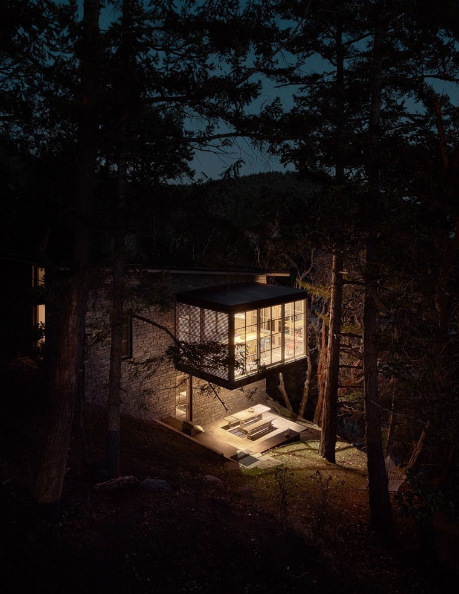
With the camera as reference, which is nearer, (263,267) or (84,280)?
(84,280)

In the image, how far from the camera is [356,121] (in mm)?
9190

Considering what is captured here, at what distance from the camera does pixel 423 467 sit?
7.77 m

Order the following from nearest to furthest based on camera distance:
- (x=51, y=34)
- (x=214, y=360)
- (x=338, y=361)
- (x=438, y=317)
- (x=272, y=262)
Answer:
(x=51, y=34)
(x=438, y=317)
(x=214, y=360)
(x=338, y=361)
(x=272, y=262)

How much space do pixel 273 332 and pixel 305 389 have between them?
6939 millimetres

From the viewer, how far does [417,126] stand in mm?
7909

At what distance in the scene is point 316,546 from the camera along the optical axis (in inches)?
254

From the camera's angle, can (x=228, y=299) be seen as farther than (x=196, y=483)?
Yes

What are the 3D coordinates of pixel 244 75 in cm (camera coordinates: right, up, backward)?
(20, 307, -582)

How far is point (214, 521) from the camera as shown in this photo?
6.80 m

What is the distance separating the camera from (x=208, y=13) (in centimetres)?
592

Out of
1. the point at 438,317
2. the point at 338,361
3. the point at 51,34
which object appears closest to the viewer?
the point at 51,34

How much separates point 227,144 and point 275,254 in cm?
1149

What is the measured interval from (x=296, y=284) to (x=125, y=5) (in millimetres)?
16239

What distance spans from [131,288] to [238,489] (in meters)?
5.28

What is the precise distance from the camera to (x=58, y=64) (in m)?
5.47

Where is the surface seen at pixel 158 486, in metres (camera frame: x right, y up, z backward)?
(-1.32, -3.54, -7.81)

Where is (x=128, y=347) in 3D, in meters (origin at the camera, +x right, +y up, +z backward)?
(-3.10, -1.55, -12.89)

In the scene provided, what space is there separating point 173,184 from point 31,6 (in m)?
3.35

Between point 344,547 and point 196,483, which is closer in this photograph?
point 344,547

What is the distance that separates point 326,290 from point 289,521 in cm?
806

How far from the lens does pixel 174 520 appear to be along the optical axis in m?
6.51

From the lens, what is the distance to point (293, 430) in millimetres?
15232
